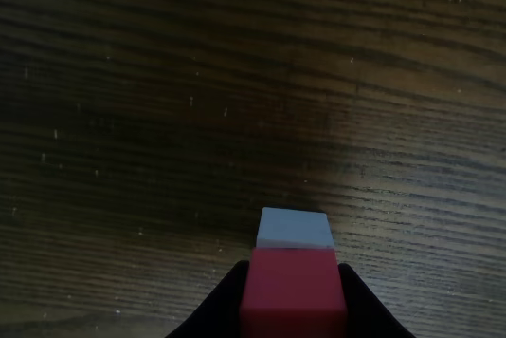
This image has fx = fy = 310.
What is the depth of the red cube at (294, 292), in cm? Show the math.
True size ≈ 2.5 cm
Edges: (243, 292), (342, 292)
Size in the image = 342 - 243 = 99 px
Depth = focal length × true size / size in the image = 310 × 2.5 / 99 = 7.8 cm
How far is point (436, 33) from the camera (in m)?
0.108
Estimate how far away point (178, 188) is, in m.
0.122
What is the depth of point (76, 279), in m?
0.132
